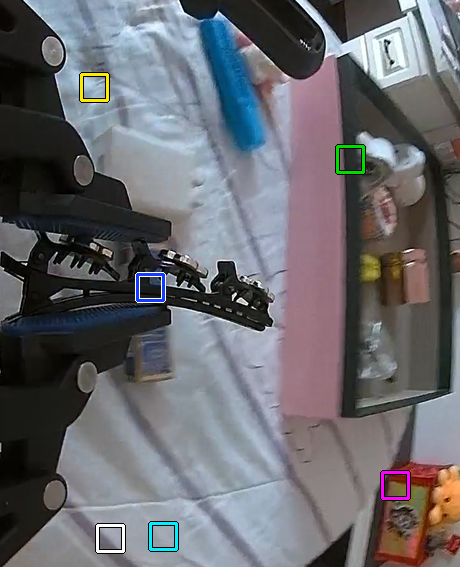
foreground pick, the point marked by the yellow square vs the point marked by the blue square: the point marked by the blue square
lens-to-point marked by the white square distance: 16.0 cm
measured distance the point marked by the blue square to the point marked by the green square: 19.6 cm
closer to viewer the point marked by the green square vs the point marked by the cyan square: the point marked by the cyan square
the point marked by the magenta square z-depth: 101.4 cm
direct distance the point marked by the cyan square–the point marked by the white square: 3.2 cm
